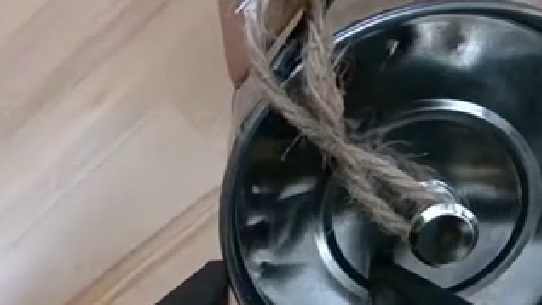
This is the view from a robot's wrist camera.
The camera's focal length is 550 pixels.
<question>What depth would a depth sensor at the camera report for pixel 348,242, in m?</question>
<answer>Approx. 0.104 metres.</answer>
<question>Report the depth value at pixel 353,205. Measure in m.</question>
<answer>Approx. 0.101 metres.</answer>
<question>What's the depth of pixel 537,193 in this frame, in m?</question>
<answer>Approx. 0.105 metres.</answer>
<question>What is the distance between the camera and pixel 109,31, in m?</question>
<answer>Approx. 0.150 metres.</answer>
